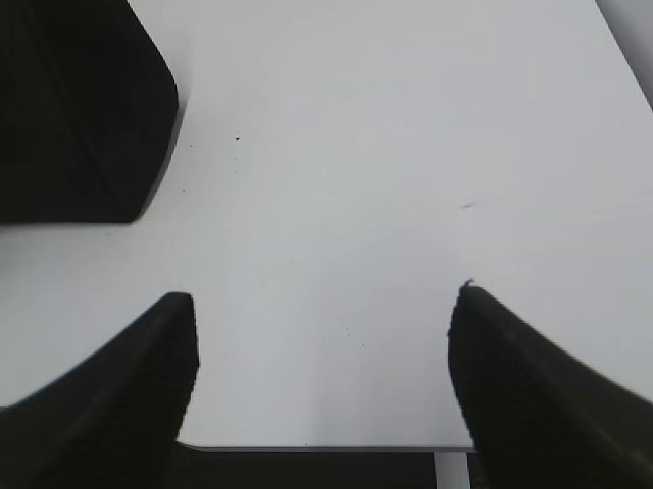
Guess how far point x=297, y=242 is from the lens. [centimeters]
Point x=297, y=242 sits about 41.0cm away.

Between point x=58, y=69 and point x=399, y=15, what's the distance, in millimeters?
About 379mm.

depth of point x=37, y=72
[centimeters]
Around 32.2cm.

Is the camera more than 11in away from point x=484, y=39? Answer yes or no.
yes

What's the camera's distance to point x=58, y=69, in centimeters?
About 33.1cm.

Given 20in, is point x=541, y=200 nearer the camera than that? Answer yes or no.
yes

